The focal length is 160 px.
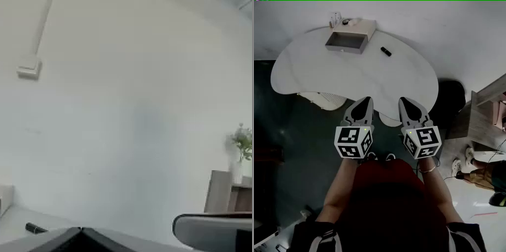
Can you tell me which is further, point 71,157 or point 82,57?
point 82,57

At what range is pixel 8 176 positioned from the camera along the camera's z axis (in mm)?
510

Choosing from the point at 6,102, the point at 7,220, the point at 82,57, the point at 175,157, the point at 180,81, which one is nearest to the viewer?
the point at 7,220

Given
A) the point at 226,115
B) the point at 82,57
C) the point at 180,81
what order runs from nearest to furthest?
the point at 82,57
the point at 180,81
the point at 226,115

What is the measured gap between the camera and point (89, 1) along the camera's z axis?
77.6 cm

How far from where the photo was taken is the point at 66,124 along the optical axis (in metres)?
0.63

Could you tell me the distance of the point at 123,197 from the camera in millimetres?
682

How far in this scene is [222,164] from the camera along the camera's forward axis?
3.114ft

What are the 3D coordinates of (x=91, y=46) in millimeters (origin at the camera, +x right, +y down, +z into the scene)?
(-147, -374, 731)

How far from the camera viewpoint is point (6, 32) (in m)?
0.59

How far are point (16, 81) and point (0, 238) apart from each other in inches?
23.18

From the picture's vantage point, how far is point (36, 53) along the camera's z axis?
2.065 ft

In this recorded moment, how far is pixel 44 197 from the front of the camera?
0.55m

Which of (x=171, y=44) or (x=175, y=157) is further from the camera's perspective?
(x=171, y=44)

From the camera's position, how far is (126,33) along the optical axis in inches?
32.14

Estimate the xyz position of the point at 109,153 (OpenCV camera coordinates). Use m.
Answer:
(-0.067, 0.114, 0.687)

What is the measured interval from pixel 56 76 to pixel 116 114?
0.30 meters

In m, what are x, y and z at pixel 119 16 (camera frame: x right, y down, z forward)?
(-0.010, -0.579, 0.822)

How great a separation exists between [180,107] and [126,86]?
1.012ft

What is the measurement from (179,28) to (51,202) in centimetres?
116.7

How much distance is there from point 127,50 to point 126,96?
0.786 ft

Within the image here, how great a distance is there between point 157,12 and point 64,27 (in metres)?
0.57

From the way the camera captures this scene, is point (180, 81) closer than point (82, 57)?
No
